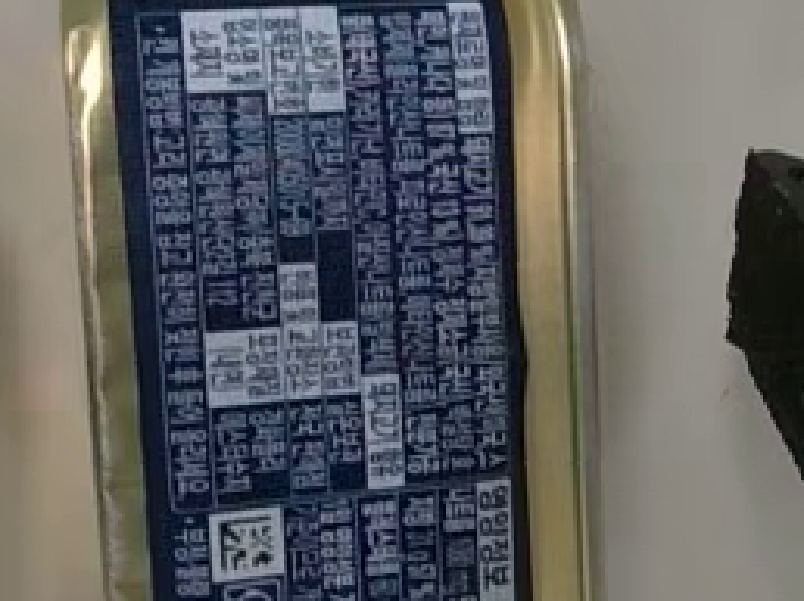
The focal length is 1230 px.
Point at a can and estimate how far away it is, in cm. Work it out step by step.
Pixel: (328, 141)
Edges: (88, 393), (595, 354)
Apparent span = √((595 - 88)² + (393 - 354)²) = 508 px
True span ≈ 5.2 cm
Distance from the camera = focal length × true span / apparent span = 1230 × 5.2 / 508 = 12.6 cm
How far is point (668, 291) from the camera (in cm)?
19.6
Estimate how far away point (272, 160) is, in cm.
11.9
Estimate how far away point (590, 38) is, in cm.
18.9
